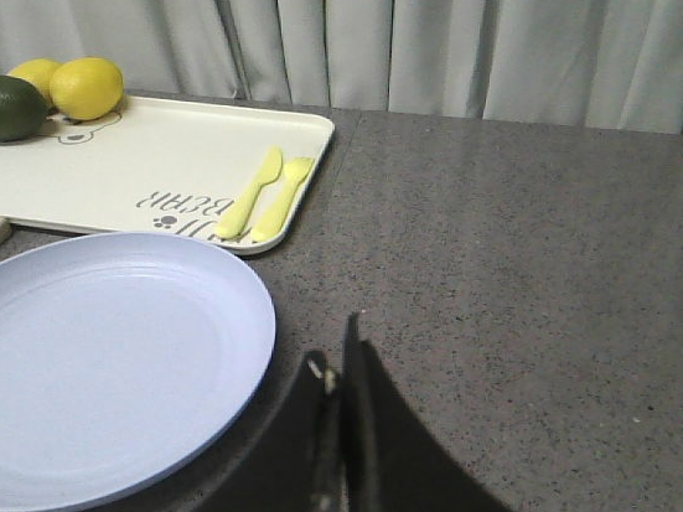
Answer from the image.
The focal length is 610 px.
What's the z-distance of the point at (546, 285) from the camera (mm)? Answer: 469 millimeters
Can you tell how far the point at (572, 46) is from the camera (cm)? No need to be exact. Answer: 65 centimeters
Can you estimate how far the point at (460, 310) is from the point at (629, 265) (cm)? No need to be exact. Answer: 15 centimeters
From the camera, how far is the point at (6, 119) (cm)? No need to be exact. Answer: 61 centimeters
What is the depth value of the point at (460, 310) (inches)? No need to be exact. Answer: 17 inches
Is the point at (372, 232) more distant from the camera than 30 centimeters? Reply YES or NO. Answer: YES
